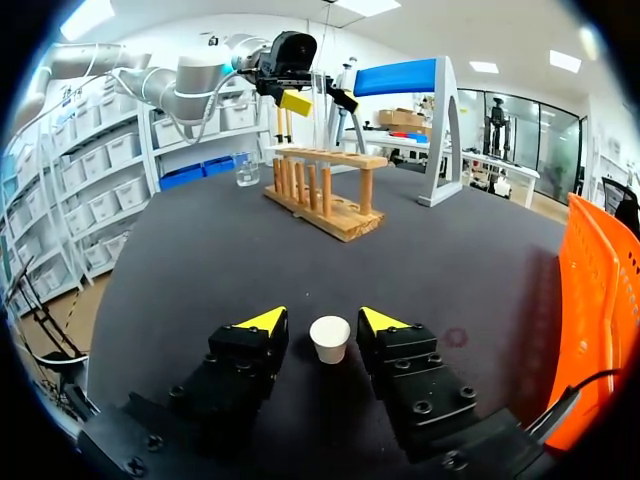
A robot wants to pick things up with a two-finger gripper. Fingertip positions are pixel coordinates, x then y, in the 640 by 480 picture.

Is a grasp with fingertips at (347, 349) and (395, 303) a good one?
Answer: No

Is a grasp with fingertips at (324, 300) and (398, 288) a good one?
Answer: No

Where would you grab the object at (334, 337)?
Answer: [[294, 348], [367, 343]]

